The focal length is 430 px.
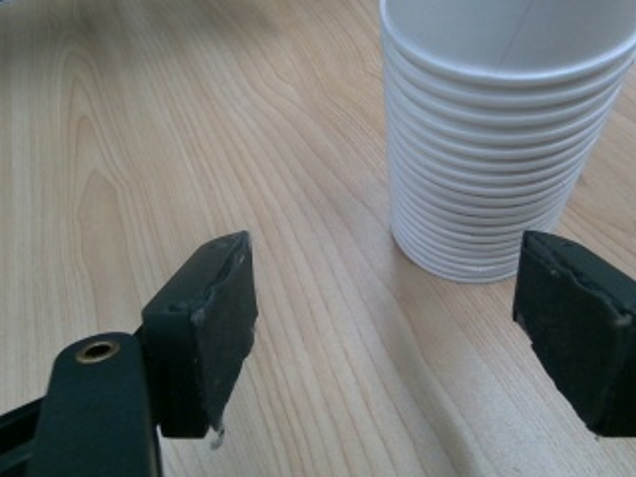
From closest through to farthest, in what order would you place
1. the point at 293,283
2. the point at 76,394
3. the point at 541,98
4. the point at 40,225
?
1. the point at 76,394
2. the point at 541,98
3. the point at 293,283
4. the point at 40,225

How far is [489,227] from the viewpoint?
5.90 inches

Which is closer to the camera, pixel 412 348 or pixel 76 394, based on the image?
pixel 76 394

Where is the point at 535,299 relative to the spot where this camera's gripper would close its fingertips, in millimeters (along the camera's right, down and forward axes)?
(28, 6, -25)

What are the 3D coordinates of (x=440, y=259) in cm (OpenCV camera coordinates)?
(5.1, 0.9, 17.5)

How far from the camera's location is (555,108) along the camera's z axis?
10.7 centimetres

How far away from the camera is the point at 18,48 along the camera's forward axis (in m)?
0.365

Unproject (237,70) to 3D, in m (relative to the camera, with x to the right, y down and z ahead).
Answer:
(-0.054, -0.115, 0.300)

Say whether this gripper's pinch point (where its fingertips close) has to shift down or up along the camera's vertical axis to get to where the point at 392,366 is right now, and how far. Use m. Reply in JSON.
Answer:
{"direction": "down", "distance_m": 0.044}

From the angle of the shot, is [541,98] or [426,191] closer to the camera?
[541,98]

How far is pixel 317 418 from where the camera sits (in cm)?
16.1

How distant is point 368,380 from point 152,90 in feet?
0.806

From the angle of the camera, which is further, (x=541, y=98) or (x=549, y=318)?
(x=541, y=98)

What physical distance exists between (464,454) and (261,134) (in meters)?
0.195

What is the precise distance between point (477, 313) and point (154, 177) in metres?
0.188

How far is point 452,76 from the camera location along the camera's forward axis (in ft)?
0.350

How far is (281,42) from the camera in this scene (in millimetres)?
311

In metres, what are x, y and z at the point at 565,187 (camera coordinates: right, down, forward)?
(0.085, -0.017, 0.142)

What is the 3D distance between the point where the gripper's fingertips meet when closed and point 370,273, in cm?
8.2

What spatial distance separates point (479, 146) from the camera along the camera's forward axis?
0.395 ft

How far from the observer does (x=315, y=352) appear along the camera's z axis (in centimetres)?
17.6

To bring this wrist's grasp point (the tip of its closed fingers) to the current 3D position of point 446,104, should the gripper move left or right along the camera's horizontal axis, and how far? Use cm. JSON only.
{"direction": "right", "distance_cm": 1.8}

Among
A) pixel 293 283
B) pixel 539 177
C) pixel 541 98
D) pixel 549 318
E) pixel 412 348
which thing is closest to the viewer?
pixel 549 318

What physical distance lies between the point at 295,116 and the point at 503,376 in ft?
0.603

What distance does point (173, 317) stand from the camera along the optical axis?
2.63 inches

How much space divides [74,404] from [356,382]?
0.123m

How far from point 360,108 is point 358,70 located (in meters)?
0.037
